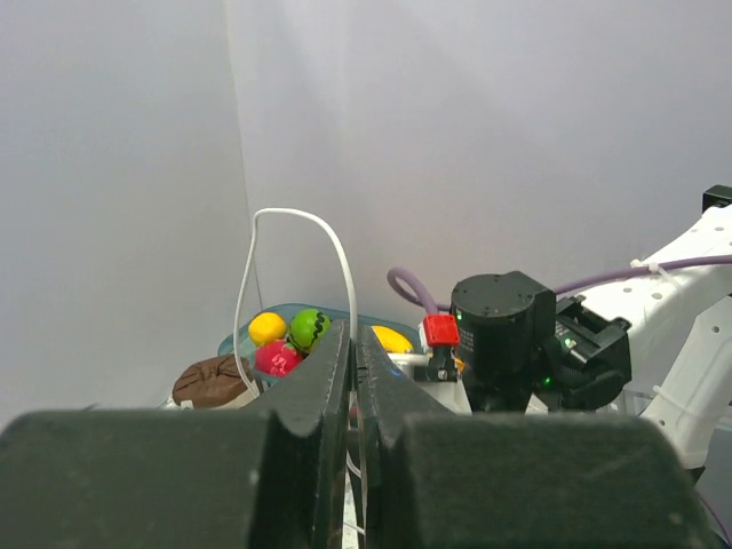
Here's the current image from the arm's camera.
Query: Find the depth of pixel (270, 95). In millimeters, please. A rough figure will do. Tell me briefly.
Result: I'd say 865 mm.
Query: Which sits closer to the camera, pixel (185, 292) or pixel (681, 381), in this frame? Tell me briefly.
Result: Pixel (681, 381) is closest.
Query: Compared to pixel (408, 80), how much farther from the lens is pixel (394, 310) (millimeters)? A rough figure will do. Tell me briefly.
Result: My estimate is 198 mm.
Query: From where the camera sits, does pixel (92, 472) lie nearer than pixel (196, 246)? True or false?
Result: True.
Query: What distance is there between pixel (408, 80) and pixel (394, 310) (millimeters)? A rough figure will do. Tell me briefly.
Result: Roughly 444 mm.
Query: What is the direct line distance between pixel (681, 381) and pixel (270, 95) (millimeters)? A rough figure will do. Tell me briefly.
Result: Around 797 mm, point to point.
